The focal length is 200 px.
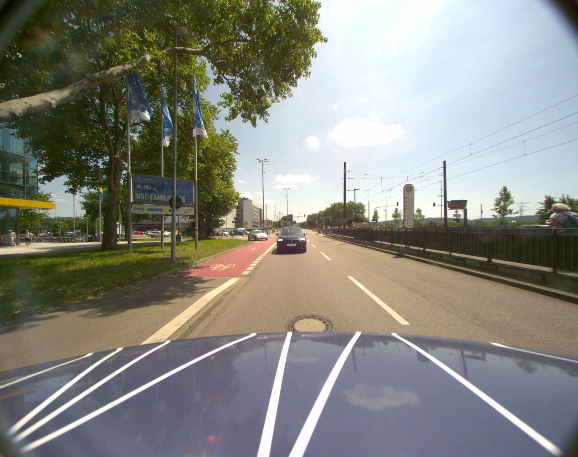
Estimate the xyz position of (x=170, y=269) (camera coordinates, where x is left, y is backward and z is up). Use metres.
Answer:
(4.64, -7.84, -1.50)

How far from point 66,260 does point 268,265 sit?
1039 cm

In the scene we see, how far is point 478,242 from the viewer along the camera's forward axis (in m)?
6.11

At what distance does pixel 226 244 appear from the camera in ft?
60.7

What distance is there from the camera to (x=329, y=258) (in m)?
10.7

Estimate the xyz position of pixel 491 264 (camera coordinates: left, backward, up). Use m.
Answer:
(-5.61, -5.66, -0.94)

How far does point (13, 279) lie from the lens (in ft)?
19.3

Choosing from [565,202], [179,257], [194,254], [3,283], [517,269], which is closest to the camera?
[517,269]

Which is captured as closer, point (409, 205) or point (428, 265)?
point (428, 265)

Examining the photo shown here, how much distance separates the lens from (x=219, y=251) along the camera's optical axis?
44.0 ft

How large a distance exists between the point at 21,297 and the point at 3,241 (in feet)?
103

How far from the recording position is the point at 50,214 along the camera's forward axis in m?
43.6

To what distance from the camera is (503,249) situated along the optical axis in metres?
5.36

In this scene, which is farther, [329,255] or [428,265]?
[329,255]

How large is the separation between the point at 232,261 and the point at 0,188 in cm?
4377

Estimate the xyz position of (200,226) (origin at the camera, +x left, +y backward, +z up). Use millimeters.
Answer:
(12858, -29062, 666)

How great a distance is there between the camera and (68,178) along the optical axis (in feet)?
56.3

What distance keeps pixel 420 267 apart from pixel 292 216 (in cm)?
6634

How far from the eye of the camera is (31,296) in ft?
14.8

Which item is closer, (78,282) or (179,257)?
(78,282)

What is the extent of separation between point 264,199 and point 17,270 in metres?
31.1

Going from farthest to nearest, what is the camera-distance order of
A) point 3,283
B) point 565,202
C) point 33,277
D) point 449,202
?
point 565,202 > point 449,202 > point 33,277 > point 3,283

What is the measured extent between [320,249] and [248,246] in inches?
268
